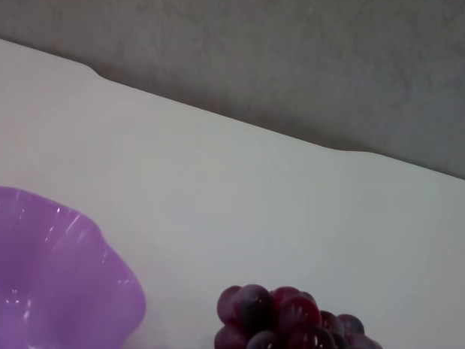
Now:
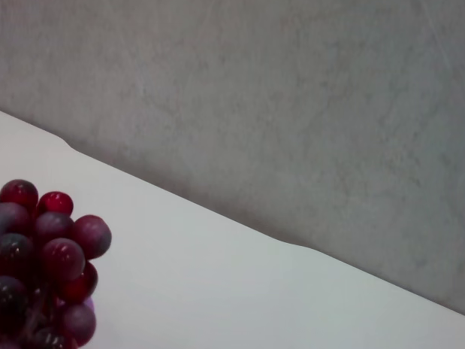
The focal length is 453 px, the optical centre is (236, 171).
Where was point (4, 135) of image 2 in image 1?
[28, 74]
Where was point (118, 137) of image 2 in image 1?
[145, 57]
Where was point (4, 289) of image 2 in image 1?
moved
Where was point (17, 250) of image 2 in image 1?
moved
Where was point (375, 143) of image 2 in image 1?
[438, 25]
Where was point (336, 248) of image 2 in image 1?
[396, 148]
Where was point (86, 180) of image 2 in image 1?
[121, 113]
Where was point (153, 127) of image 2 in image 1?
[180, 41]
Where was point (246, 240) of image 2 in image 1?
[298, 155]
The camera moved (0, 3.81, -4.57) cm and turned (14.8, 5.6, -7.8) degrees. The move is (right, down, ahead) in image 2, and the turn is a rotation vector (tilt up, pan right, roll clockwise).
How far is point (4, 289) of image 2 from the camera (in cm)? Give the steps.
Match in image 1: it moved, so can't triangulate
Estimated depth ≈ 17.8 cm
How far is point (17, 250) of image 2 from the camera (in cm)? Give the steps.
Match in image 1: it moved, so can't triangulate
Estimated depth ≈ 19.7 cm
